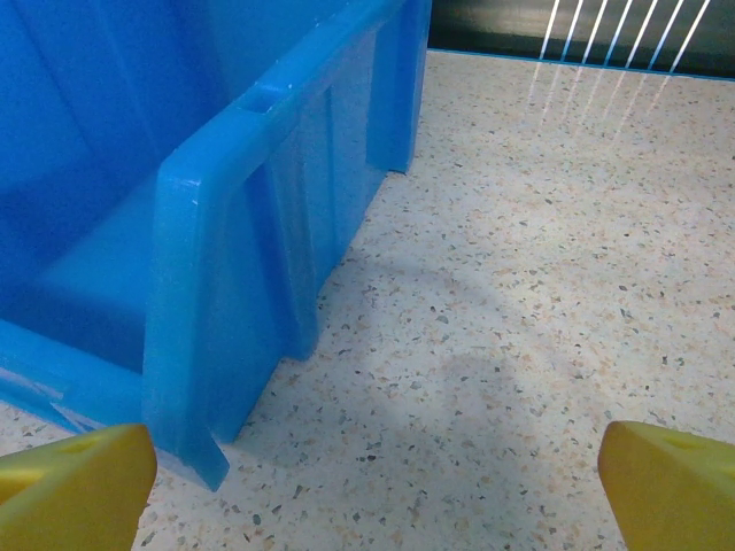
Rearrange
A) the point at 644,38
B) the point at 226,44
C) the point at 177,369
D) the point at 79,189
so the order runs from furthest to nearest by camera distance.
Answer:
the point at 644,38 → the point at 226,44 → the point at 79,189 → the point at 177,369

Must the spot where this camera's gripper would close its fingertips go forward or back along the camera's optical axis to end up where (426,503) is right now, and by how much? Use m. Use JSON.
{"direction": "forward", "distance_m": 0.059}

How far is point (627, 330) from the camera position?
0.651ft

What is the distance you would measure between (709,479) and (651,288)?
0.567 feet

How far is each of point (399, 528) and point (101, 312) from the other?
0.15 metres

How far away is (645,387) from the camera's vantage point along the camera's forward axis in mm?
180

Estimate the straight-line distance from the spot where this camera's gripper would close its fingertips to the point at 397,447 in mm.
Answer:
76

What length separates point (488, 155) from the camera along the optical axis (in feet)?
0.93

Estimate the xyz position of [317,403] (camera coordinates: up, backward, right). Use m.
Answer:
(-0.048, -0.175, -0.020)

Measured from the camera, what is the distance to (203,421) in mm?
113

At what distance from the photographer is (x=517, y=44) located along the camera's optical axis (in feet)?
1.29

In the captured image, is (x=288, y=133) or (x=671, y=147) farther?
(x=671, y=147)

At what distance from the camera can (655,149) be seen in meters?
0.29

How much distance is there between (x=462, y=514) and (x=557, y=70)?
34.4cm

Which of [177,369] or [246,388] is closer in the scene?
[177,369]

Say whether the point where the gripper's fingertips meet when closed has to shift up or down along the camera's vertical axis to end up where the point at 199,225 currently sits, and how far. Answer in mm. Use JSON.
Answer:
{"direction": "up", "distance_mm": 45}

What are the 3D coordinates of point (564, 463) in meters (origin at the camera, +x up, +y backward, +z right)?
(-0.066, -0.161, 0.070)

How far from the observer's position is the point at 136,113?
0.773 ft

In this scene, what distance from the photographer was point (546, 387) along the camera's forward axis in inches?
7.09

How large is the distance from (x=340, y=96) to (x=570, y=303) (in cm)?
13.9

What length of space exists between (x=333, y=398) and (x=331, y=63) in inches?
4.67

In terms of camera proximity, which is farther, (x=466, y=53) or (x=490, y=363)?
(x=466, y=53)

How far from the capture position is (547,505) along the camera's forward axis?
0.496ft

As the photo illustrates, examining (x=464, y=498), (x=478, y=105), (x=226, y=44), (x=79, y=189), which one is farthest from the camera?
(x=478, y=105)

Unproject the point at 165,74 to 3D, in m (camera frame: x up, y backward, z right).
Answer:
(0.116, -0.250, -0.114)

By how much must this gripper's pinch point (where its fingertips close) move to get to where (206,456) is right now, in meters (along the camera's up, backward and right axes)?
(-0.013, -0.028, -0.045)

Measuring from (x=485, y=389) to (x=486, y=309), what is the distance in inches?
1.60
